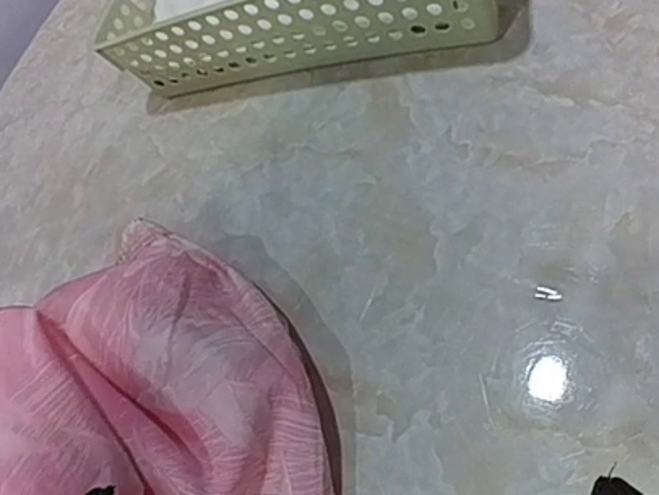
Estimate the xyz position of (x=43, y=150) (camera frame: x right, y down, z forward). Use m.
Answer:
(-0.285, -0.095, 0.495)

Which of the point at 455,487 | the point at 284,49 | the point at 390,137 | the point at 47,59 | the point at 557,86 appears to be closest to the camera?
the point at 455,487

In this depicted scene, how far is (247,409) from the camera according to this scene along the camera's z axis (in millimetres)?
245

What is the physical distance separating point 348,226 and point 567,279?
0.400 ft

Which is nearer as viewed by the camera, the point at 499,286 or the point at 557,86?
the point at 499,286

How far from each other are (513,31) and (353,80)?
0.107 metres

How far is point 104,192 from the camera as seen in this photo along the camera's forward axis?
1.373 feet

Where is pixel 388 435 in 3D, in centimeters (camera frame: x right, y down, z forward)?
(2.8, 8.9, 25.2)

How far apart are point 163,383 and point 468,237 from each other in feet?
0.538

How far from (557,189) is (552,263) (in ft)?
0.131

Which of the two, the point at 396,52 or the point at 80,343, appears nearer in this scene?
the point at 80,343

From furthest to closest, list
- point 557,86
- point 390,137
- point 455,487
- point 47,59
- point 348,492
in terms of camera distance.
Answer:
point 47,59 > point 390,137 > point 557,86 > point 348,492 > point 455,487

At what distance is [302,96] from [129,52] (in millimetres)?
133

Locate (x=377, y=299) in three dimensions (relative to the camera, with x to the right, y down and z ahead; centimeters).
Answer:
(2.4, 2.7, 28.2)

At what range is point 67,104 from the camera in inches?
20.01

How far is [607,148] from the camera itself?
0.256 meters

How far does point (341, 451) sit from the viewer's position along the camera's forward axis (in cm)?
25.9

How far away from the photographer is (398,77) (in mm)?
332

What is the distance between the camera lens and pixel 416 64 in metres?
0.329

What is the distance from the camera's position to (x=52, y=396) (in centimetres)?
21.2

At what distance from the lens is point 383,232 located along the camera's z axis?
11.61 inches

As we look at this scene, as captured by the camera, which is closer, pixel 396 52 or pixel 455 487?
pixel 455 487

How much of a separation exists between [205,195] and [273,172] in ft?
0.175
